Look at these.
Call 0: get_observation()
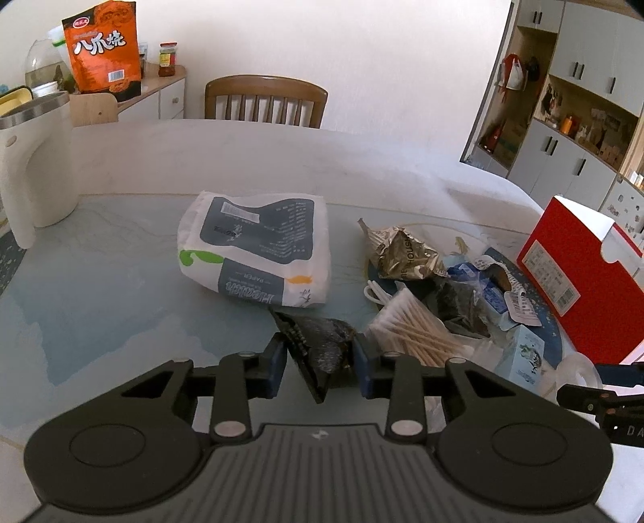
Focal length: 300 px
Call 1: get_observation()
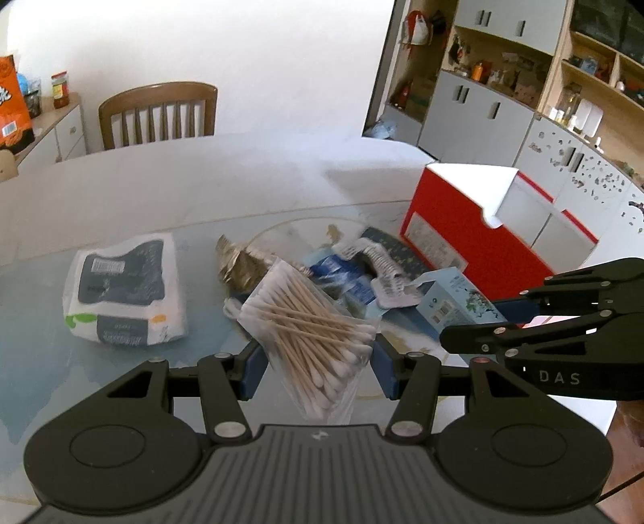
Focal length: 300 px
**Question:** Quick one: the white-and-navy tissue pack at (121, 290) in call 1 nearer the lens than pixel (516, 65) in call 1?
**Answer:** Yes.

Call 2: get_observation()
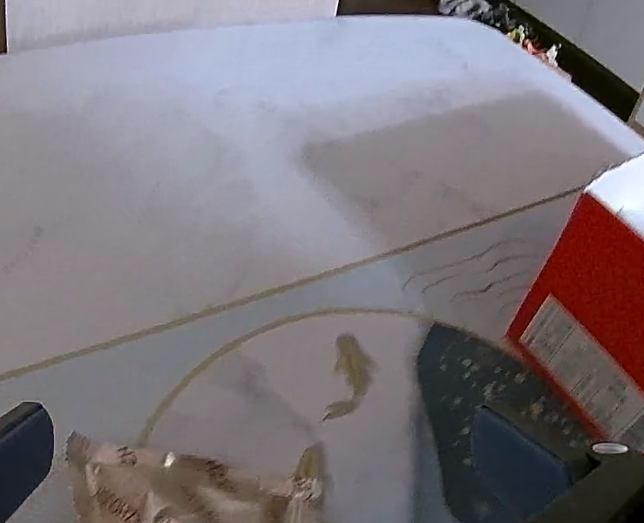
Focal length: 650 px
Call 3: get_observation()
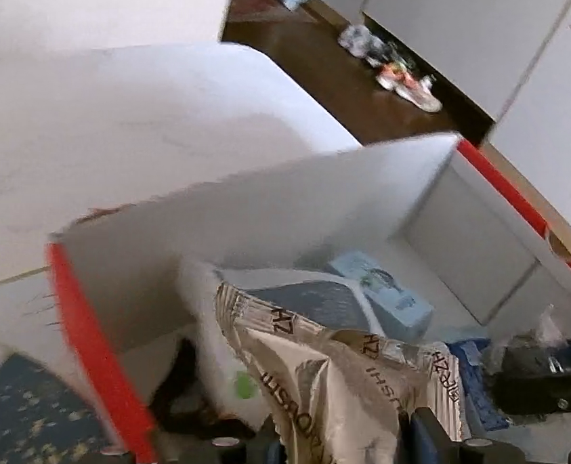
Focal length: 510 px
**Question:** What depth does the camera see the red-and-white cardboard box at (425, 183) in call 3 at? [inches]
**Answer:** About 14.2 inches.

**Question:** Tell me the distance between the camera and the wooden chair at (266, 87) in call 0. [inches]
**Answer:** About 37.3 inches.

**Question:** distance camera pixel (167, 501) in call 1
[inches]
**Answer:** About 1.4 inches.

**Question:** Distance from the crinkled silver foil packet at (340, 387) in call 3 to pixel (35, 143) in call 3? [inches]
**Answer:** About 14.1 inches.

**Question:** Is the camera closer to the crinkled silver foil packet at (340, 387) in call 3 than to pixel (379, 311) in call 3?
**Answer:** Yes.

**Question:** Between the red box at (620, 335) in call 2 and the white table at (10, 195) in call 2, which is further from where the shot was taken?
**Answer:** The white table.

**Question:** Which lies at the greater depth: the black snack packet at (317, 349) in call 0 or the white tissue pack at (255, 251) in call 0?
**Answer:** The white tissue pack.

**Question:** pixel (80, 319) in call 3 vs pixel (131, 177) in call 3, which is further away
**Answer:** Pixel (131, 177) in call 3.

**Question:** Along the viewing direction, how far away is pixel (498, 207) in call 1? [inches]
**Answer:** About 19.9 inches.

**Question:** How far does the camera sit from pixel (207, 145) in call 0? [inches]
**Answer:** About 16.8 inches.

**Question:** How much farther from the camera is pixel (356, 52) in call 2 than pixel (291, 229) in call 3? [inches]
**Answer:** 10.0 inches.

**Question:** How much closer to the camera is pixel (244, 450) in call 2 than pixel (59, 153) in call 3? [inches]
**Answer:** 4.0 inches.

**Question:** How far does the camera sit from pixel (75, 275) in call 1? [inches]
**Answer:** About 8.2 inches.

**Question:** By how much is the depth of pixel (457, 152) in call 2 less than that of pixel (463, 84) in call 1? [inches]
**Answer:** 56.6 inches.

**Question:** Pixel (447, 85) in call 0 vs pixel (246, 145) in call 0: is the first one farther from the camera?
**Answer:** Yes.

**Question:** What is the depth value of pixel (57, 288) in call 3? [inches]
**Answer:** About 7.9 inches.

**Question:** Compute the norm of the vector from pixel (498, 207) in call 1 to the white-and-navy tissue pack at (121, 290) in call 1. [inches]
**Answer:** About 23.8 inches.

